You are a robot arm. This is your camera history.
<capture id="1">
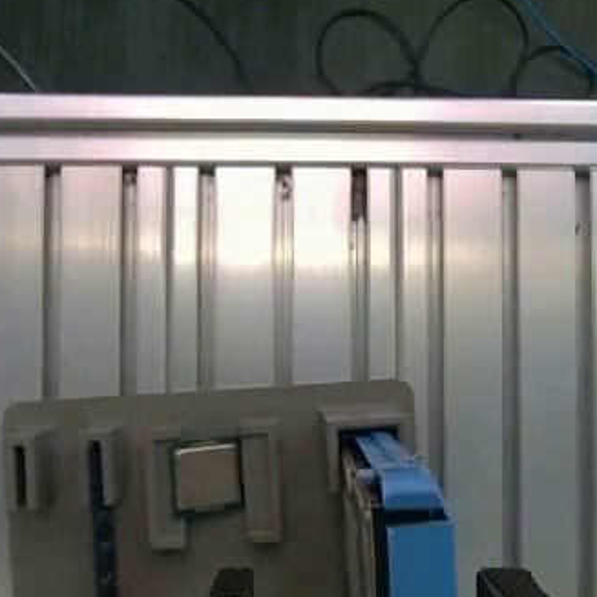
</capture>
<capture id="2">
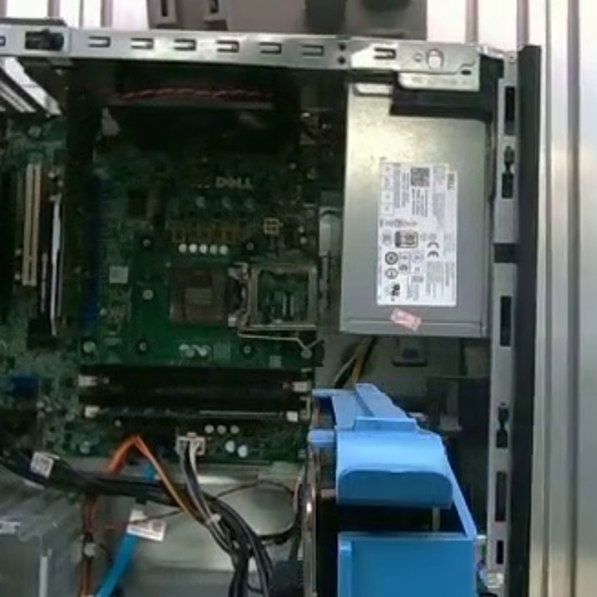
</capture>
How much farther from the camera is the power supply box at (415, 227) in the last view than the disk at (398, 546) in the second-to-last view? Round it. 0.17 meters
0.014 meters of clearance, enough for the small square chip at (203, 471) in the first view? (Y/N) N
